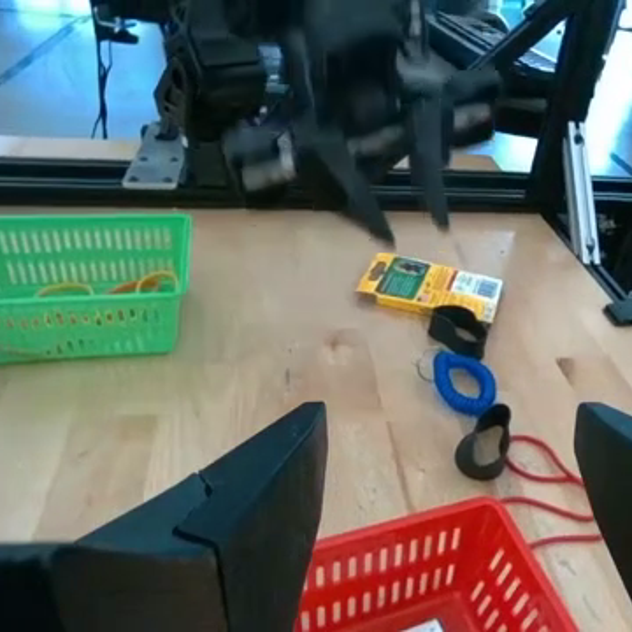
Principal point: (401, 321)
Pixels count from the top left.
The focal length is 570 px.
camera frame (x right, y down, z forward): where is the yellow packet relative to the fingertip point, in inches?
(-0.1, -2.0, 14.6)

